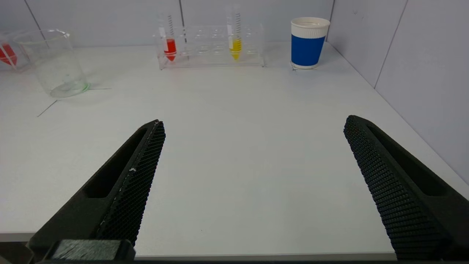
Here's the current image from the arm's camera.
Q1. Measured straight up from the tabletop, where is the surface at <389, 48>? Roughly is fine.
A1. 74 millimetres.

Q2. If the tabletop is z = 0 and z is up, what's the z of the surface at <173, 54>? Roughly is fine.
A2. 28 millimetres.

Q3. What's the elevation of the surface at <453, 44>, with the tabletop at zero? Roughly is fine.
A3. 117 millimetres.

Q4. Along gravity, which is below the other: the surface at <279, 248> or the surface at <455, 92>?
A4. The surface at <279, 248>.

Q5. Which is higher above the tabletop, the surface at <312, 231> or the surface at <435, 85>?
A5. The surface at <435, 85>.

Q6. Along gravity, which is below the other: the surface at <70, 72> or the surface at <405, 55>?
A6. The surface at <70, 72>.

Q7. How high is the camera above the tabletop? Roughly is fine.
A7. 214 millimetres.

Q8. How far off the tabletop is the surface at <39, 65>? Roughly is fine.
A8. 64 millimetres.

